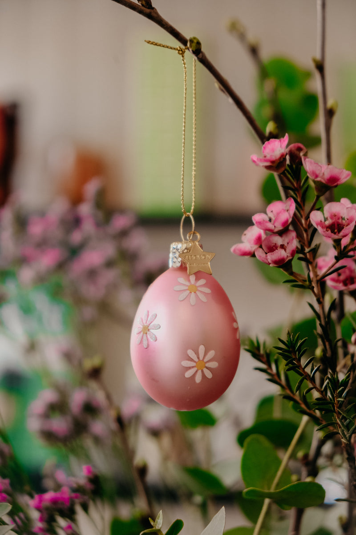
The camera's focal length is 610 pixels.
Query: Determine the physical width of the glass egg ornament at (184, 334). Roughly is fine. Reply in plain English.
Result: The physical width of the glass egg ornament at (184, 334) comes out to 5 centimeters.
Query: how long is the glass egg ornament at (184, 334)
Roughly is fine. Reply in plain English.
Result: The longest visible dimension of the glass egg ornament at (184, 334) is 7 centimeters.
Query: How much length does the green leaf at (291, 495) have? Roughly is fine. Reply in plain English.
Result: End to end, the green leaf at (291, 495) spans about 3 centimeters.
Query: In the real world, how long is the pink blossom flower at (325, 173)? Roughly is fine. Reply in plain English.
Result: Lengthwise, the pink blossom flower at (325, 173) comes in at around 2 centimeters.
